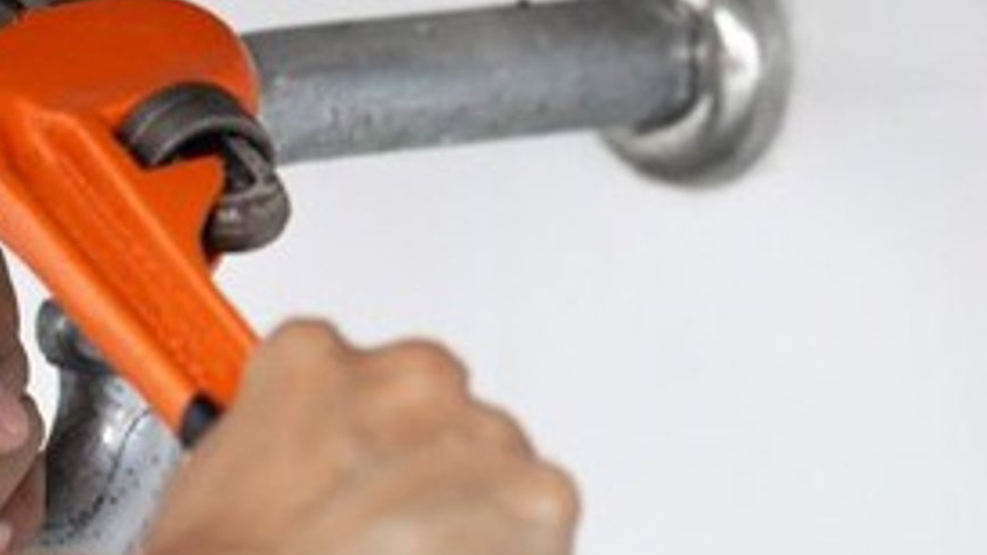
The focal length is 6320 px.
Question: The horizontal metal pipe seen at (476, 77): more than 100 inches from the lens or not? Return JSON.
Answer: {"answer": false}

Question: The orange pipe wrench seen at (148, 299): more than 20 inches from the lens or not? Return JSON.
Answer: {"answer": true}

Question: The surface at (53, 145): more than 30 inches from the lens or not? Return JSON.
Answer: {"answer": true}

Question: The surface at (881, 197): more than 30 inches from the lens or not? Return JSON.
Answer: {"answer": true}

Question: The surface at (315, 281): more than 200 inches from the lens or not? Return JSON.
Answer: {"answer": false}

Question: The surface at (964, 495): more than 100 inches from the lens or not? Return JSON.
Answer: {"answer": false}

